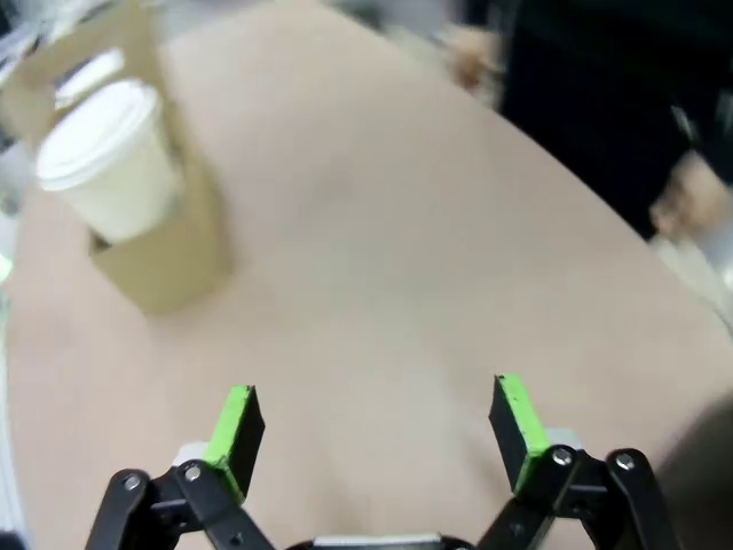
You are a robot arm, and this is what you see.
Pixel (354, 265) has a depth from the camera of 32.9 cm.
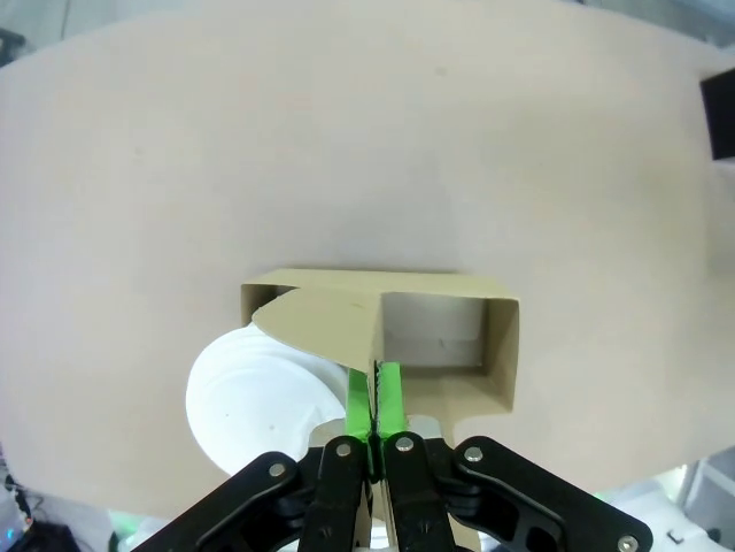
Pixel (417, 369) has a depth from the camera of 39.8 cm.
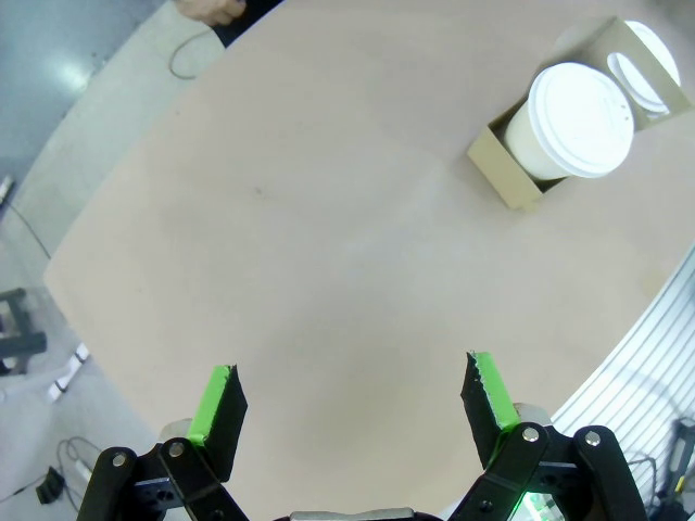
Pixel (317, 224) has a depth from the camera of 42.7 cm.
